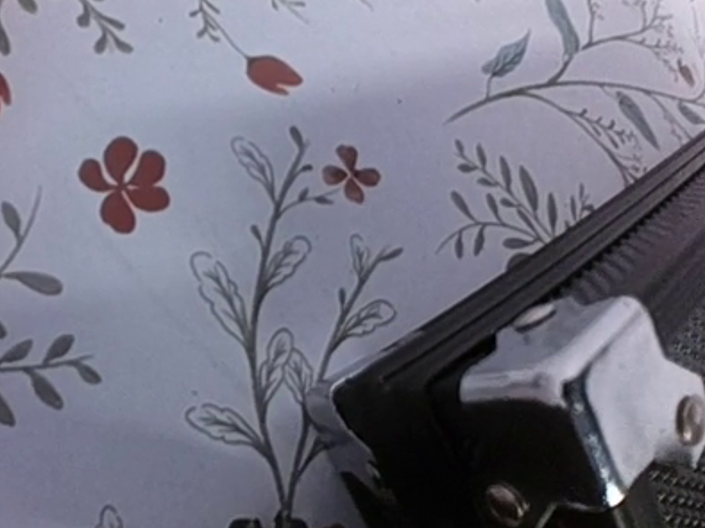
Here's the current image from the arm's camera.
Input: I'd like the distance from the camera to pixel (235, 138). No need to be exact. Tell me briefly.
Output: From where the picture was taken, pixel (235, 138) is about 11 centimeters away.
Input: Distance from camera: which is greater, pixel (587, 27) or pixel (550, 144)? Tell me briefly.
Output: When pixel (587, 27) and pixel (550, 144) are compared by camera distance, the farther is pixel (587, 27).
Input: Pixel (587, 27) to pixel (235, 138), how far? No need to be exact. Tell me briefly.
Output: The actual distance between pixel (587, 27) and pixel (235, 138) is close to 13 centimeters.
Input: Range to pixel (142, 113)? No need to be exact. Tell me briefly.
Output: Seen from the camera, pixel (142, 113) lies at a depth of 11 centimeters.
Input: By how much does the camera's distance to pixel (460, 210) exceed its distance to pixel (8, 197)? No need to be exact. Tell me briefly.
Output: The depth gap between pixel (8, 197) and the farther pixel (460, 210) is 4 centimeters.
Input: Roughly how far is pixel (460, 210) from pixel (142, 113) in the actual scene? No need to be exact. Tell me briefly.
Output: The straight-line distance between pixel (460, 210) and pixel (142, 113) is 7 centimeters.
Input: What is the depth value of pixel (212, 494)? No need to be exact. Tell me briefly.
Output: The z-distance from the camera to pixel (212, 494) is 10 centimeters.
